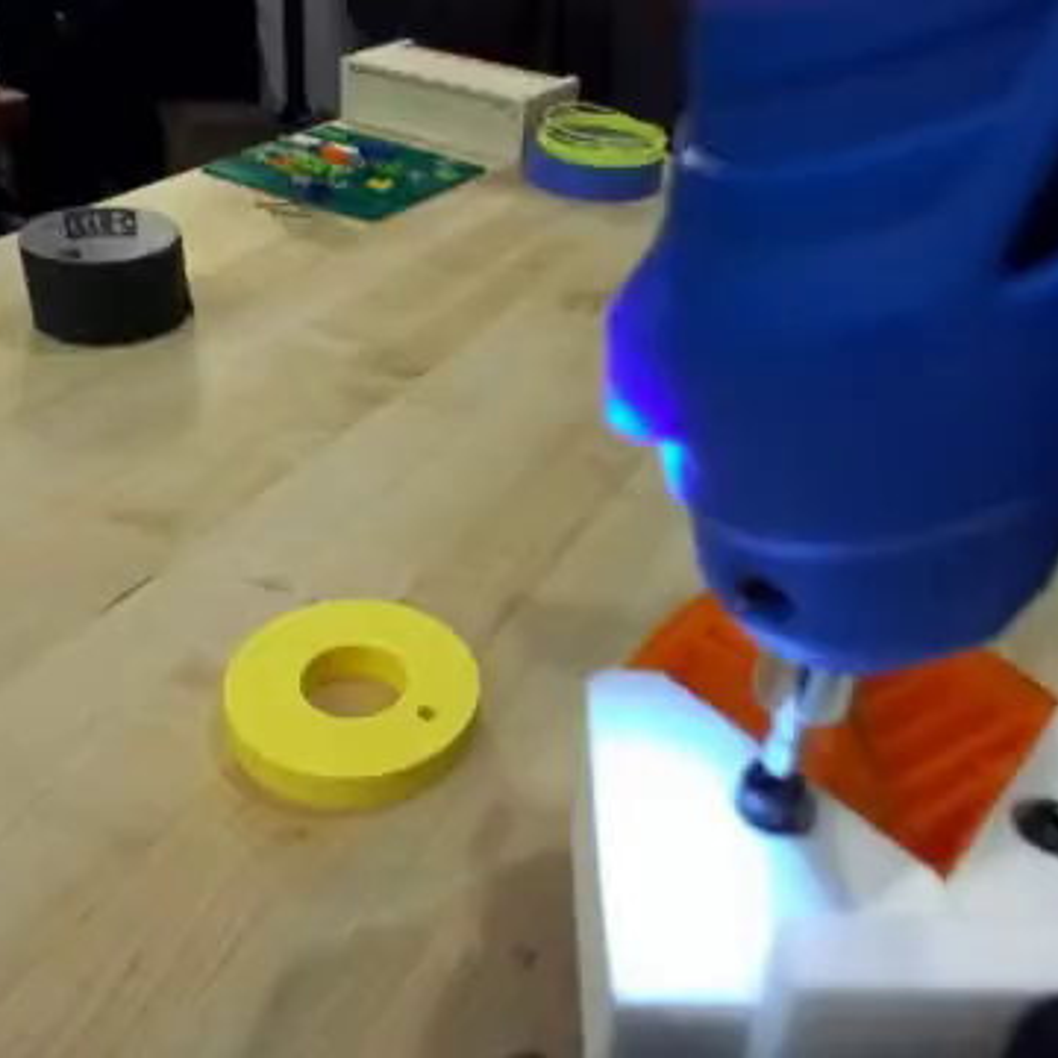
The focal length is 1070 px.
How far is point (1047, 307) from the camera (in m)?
0.095
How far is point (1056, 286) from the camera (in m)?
0.095
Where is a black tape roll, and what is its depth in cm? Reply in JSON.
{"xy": [107, 265], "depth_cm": 55.8}
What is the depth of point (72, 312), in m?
0.568
